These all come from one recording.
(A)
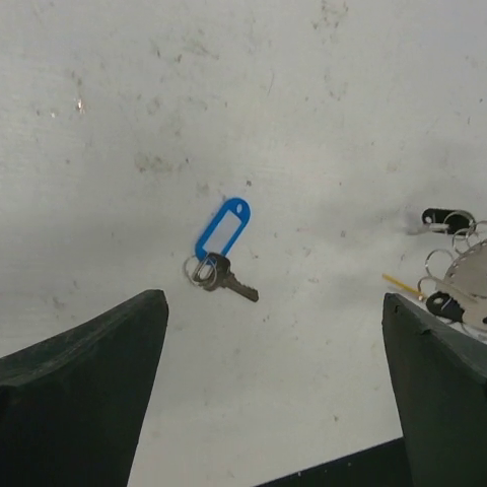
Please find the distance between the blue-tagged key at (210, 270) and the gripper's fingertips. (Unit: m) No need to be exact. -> 0.14 meters.
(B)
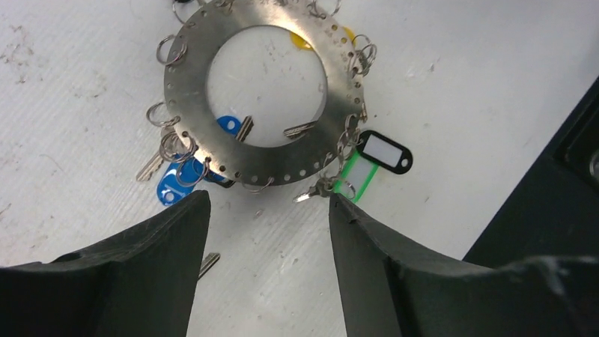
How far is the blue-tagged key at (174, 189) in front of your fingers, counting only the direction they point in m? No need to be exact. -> 0.05 meters.
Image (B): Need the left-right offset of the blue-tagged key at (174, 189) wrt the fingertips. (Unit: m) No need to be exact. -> 0.07 meters left.
